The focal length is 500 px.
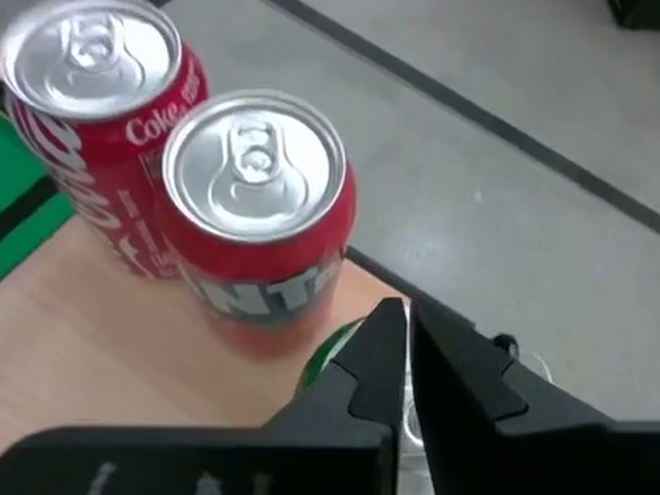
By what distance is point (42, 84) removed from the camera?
15.8 centimetres

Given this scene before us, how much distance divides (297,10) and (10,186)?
150.7 centimetres

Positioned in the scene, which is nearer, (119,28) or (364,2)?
(119,28)

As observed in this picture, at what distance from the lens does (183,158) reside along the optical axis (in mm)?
153

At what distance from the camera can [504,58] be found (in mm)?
1717

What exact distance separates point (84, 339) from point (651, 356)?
1.464 meters

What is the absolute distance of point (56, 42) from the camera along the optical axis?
0.165m

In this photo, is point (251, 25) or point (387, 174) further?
point (251, 25)

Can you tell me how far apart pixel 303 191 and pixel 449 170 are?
4.629 feet

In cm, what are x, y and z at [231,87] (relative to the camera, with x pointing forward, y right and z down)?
(155.6, -29.9, -49.0)

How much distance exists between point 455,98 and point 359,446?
1.711m

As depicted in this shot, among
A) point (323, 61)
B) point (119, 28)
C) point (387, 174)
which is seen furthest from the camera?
point (323, 61)

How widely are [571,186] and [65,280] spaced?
1544mm

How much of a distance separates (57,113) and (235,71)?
5.027 feet

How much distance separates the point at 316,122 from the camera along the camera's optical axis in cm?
16.0

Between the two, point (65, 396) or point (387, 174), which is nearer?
point (65, 396)

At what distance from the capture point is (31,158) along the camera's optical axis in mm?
453

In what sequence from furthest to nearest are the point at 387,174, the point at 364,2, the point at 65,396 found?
the point at 364,2 > the point at 387,174 > the point at 65,396

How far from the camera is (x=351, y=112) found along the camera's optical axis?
1555mm

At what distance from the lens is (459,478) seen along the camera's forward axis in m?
0.072

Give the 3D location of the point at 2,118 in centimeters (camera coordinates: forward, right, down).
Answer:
(46.8, -29.2, -11.6)

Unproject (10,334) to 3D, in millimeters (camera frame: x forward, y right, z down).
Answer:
(245, -148, 40)

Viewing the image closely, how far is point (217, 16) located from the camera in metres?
1.680
